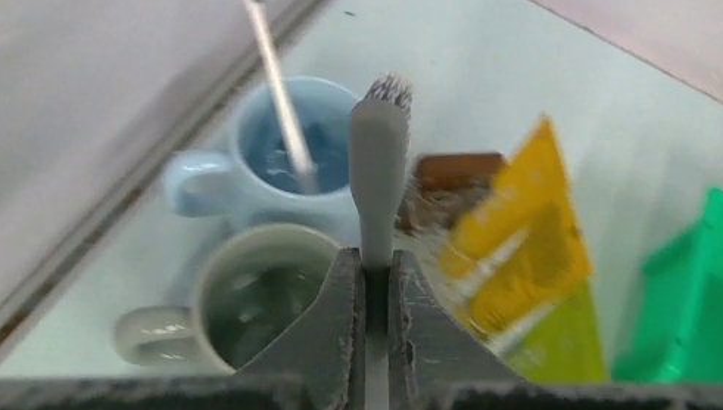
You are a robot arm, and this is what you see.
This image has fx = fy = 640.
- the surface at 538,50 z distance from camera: 57.3 cm
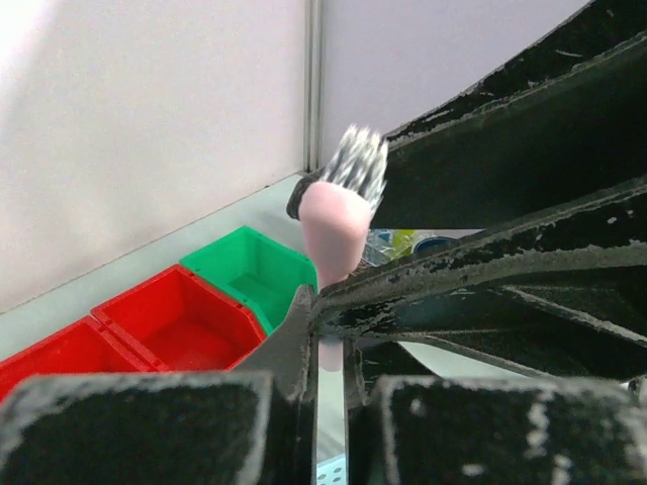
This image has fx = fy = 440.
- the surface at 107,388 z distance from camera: 3.5 cm
